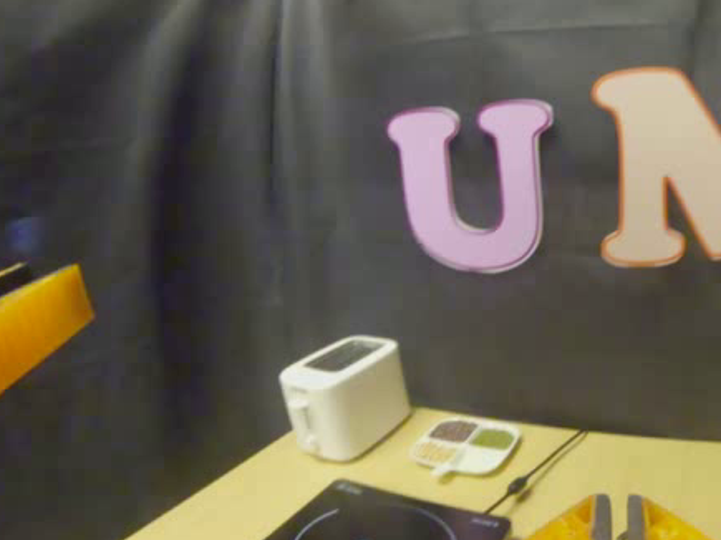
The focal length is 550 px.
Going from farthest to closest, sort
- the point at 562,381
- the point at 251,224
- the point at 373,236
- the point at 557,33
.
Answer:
the point at 251,224
the point at 373,236
the point at 562,381
the point at 557,33

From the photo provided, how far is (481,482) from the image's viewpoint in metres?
0.700

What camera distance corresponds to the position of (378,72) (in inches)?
35.42

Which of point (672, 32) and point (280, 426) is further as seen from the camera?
point (280, 426)

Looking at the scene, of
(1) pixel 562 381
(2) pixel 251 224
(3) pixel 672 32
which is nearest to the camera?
(3) pixel 672 32

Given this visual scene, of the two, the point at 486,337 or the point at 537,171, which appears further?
the point at 486,337

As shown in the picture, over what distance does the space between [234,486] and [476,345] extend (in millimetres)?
491

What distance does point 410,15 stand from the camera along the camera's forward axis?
2.778 ft

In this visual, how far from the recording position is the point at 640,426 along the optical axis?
0.735 metres

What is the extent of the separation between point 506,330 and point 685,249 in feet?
1.076

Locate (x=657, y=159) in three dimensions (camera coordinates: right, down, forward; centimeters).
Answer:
(39.7, -18.1, 63.5)

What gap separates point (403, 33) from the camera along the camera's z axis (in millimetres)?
859

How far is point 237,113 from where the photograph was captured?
1.085m

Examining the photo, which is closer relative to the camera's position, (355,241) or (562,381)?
(562,381)

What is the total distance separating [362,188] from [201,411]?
595 millimetres

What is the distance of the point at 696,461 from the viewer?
24.70 inches

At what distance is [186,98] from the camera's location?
1.022 m

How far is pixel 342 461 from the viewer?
0.813 meters

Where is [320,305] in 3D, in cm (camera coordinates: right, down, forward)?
(-8.3, 7.9, 108.4)

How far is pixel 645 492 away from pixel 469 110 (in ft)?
2.311

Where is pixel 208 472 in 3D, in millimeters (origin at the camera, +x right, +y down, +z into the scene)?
(-377, 463, 1058)

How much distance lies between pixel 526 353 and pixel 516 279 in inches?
5.64

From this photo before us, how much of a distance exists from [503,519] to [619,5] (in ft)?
2.641
